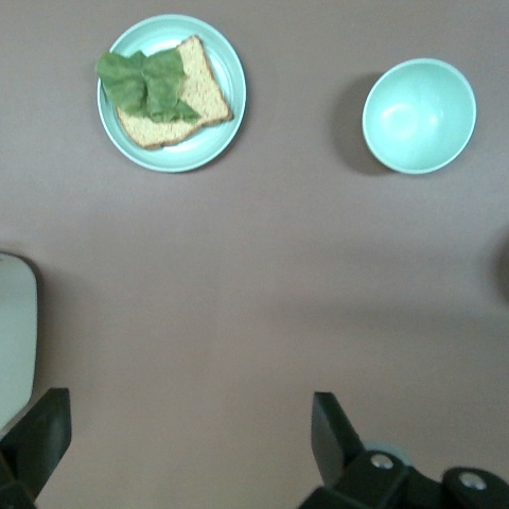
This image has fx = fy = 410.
<question>which direction does the bowl near (x=420, y=106) have to move sideways to be centered in the pic?</question>
<answer>left</answer>
<question>I need to know whether the bowl near (x=420, y=106) is narrow enough for fingers that open to 20 cm. Is it?</question>
<answer>yes</answer>
